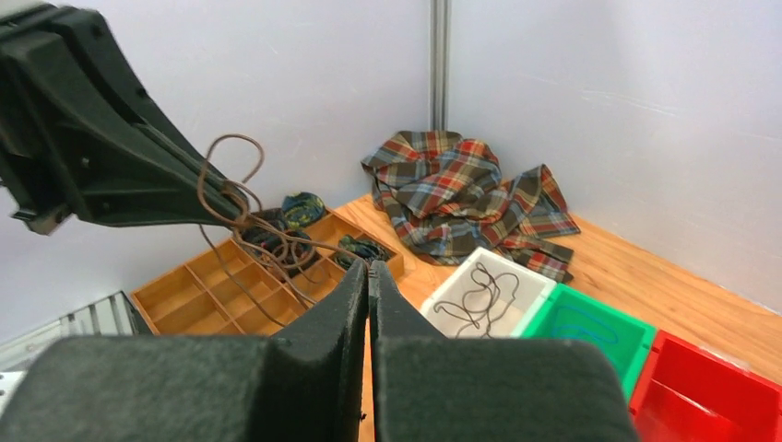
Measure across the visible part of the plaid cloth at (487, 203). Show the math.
Actual size ≈ 39.0 cm
Endpoints: (373, 187), (569, 215)
Size in the image = √((569 - 373)² + (215 - 187)²) = 198 px
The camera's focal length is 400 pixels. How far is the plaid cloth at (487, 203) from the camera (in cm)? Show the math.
Depth = focal length · actual size / size in the image = 400 · 39.0 / 198 = 78.8 cm
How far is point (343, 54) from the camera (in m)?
0.728
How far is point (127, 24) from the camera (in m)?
0.516
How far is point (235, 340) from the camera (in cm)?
3.3
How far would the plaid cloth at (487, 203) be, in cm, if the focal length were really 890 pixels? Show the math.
Depth = focal length · actual size / size in the image = 890 · 39.0 / 198 = 175.3 cm
